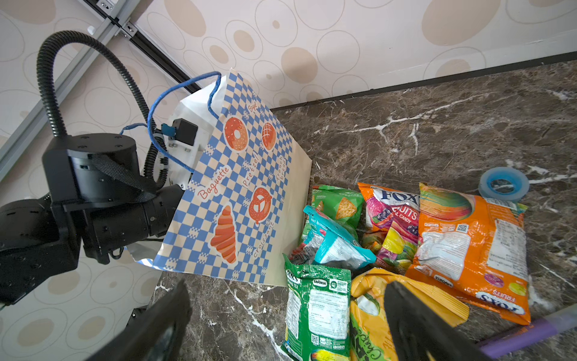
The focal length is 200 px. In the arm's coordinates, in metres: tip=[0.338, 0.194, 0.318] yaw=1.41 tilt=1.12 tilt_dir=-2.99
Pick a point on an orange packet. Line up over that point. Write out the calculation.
Orange packet: pixel (471, 252)
Going straight down, the gripper lands at: (390, 306)
Error right in the picture: about 0.117 m
Error up in the picture: about 0.053 m
Picture right, in the arm's axes = (cos(yaw), sin(yaw)) = (cos(1.41), sin(1.41)) = (0.160, 0.987)
Picture up, in the arm's axes = (-sin(yaw), cos(yaw)) = (-0.987, 0.160)
Move = error right * picture right + error up * picture up = 0.117 * (0.160, 0.987) + 0.053 * (-0.987, 0.160) = (-0.034, 0.124) m
New position = tip + move = (0.338, 0.194) + (-0.034, 0.124) = (0.304, 0.318) m
Distance to move = sqrt((-0.034)^2 + 0.124^2) = 0.129 m
Lined up before moving (within 0.02 m)? 0.129 >= 0.02, so no
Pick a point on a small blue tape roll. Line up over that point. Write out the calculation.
Small blue tape roll: pixel (508, 173)
Going straight down, the gripper lands at: (390, 306)
Error right in the picture: about 0.198 m
Error up in the picture: about 0.151 m
Picture right, in the arm's axes = (cos(yaw), sin(yaw)) = (cos(1.41), sin(1.41)) = (0.160, 0.987)
Picture up, in the arm's axes = (-sin(yaw), cos(yaw)) = (-0.987, 0.160)
Move = error right * picture right + error up * picture up = 0.198 * (0.160, 0.987) + 0.151 * (-0.987, 0.160) = (-0.117, 0.220) m
New position = tip + move = (0.338, 0.194) + (-0.117, 0.220) = (0.221, 0.414) m
Distance to move = sqrt((-0.117)^2 + 0.220^2) = 0.249 m
Lined up before moving (within 0.02 m)? 0.249 >= 0.02, so no
